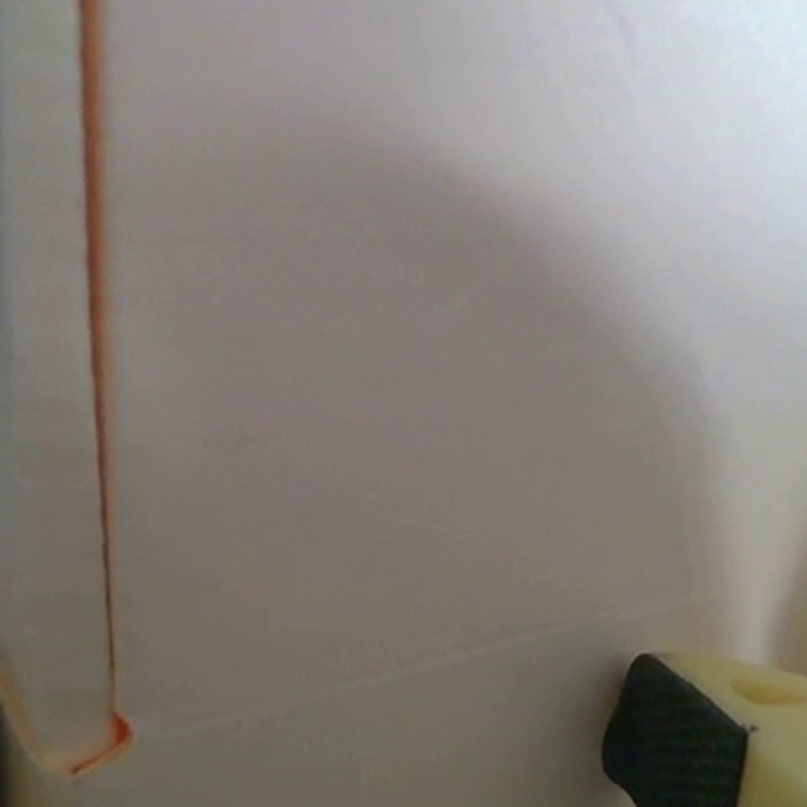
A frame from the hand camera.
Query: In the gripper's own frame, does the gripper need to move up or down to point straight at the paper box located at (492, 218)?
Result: Move the gripper up.
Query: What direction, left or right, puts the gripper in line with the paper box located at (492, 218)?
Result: Looks like right.
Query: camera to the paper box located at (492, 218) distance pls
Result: It's about 9.7cm away.
